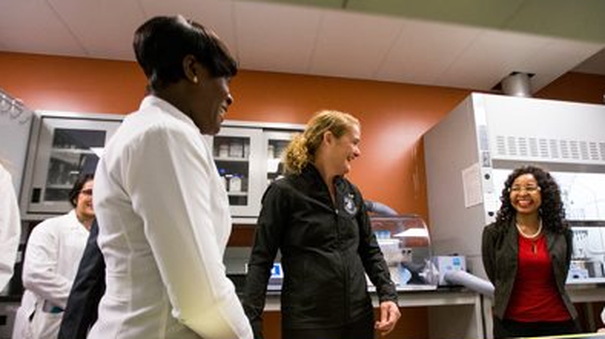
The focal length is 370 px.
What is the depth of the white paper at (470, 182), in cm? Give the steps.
Edges: (470, 165), (474, 206)
Actual size ≈ 30.0 cm
Size in pixels = √((474 - 470)² + (206 - 165)²) = 41 px
Depth = focal length · actual size / size in pixels = 370 · 30.0 / 41 = 270.7 cm
